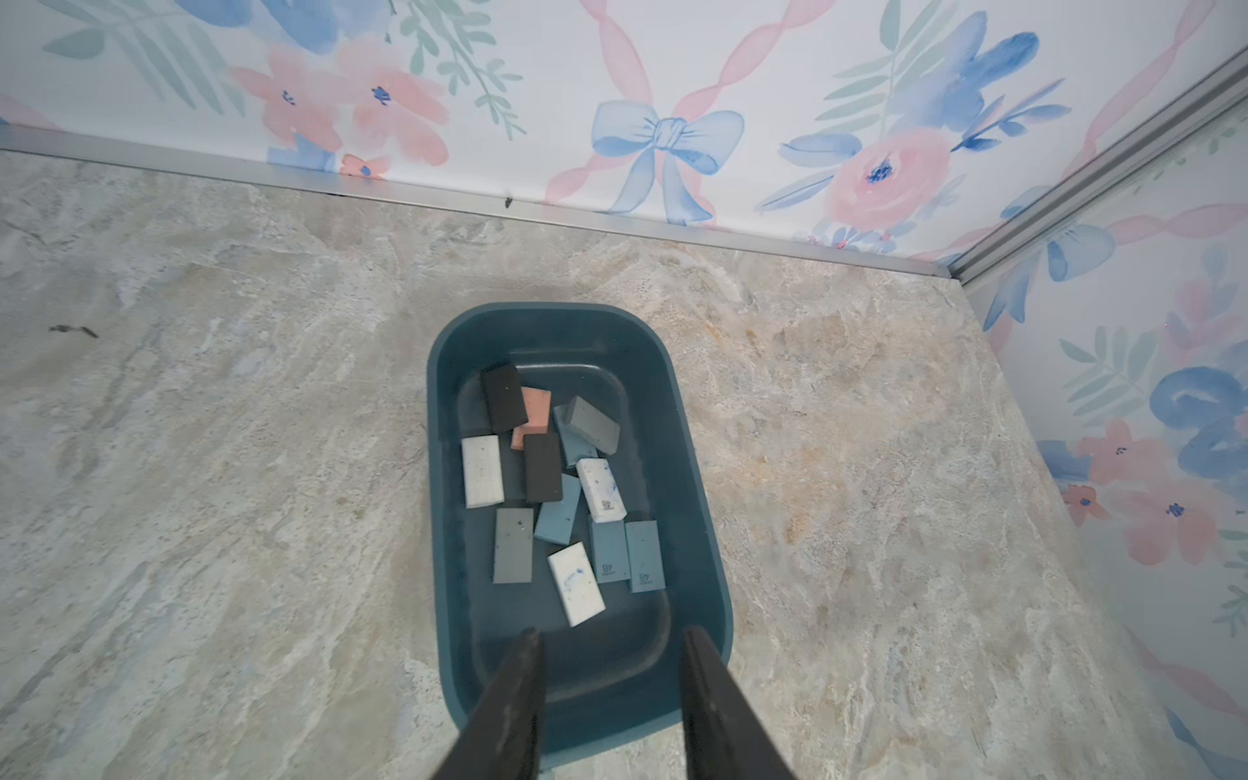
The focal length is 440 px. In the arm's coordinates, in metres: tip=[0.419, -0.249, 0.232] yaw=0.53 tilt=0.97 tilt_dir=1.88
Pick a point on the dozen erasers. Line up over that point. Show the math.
Dozen erasers: at (574, 584)
Going straight down, the gripper lands at: (513, 638)
Offset right in the image: about 0.036 m
Offset up in the image: about 0.030 m
Image right, in the arm's axes = (cos(yaw), sin(yaw)) = (cos(0.53), sin(0.53)) = (0.863, 0.506)
Image up, in the arm's axes = (-sin(yaw), cos(yaw)) = (-0.506, 0.863)
Move = offset right * image right + offset up * image up = 0.036 * (0.863, 0.506) + 0.030 * (-0.506, 0.863) = (0.016, 0.044) m
Goal = tip + move = (0.419, -0.249) + (0.016, 0.044) = (0.435, -0.205) m
Distance to move = sqrt(0.016^2 + 0.044^2) = 0.047 m
Already lined up (within 0.02 m)? 0.047 >= 0.02, so no
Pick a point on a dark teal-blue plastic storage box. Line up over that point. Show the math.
Dark teal-blue plastic storage box: at (444, 431)
Going straight down, the gripper lands at: (513, 638)
Offset right in the image: about -0.058 m
Offset up in the image: about 0.106 m
Image right, in the arm's axes = (cos(yaw), sin(yaw)) = (cos(0.53), sin(0.53)) = (0.863, 0.506)
Image up, in the arm's axes = (-sin(yaw), cos(yaw)) = (-0.506, 0.863)
Move = offset right * image right + offset up * image up = -0.058 * (0.863, 0.506) + 0.106 * (-0.506, 0.863) = (-0.104, 0.062) m
Goal = tip + move = (0.419, -0.249) + (-0.104, 0.062) = (0.315, -0.187) m
Distance to move = sqrt((-0.104)^2 + 0.062^2) = 0.121 m
Already lined up (within 0.02 m)? 0.121 >= 0.02, so no
